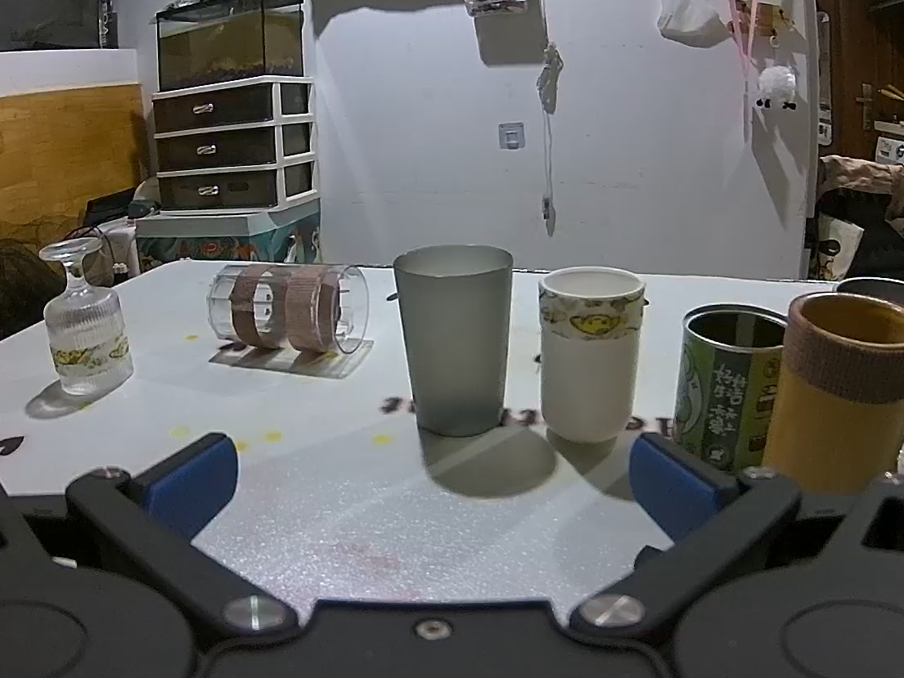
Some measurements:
Viewed from the camera, which direction does the grey tumbler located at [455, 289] move if it trades places with the tan cup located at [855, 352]: left or right?
right

If the tan cup were shoved straight away from the white mug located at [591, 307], which way would it slide in the camera's view, right or left?
right

Which way could the grey tumbler slide in the image and risk hitting the white mug, right or left?
right

